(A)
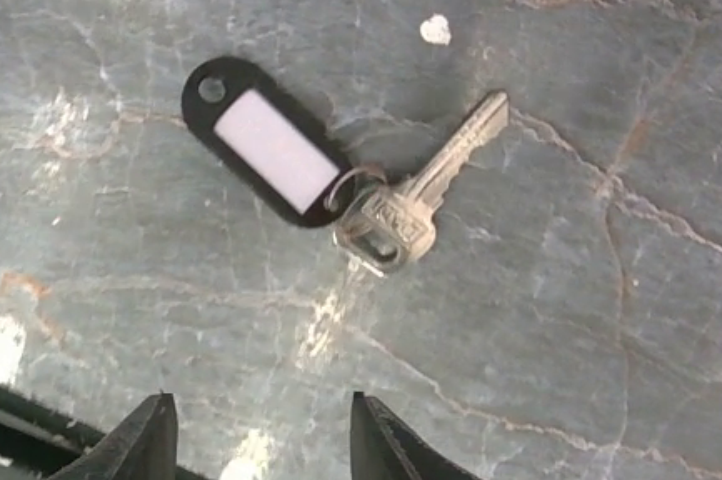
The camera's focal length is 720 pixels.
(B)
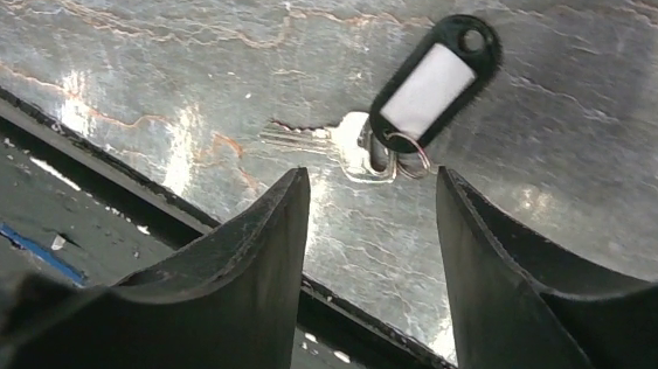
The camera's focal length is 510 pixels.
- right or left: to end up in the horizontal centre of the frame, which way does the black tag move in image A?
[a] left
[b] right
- b
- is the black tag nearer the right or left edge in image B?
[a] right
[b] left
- a
